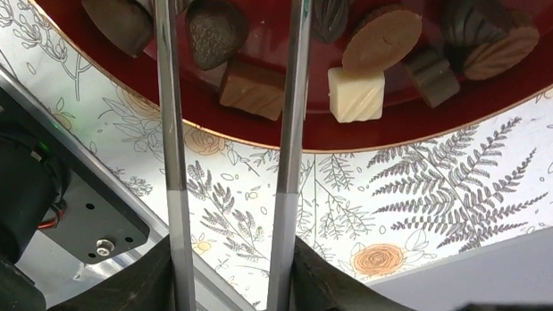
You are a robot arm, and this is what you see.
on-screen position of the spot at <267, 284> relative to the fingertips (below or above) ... Below.
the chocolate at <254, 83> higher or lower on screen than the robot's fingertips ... Higher.
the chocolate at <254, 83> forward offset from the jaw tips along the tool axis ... 83 mm.
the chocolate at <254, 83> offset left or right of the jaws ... 10 mm right.
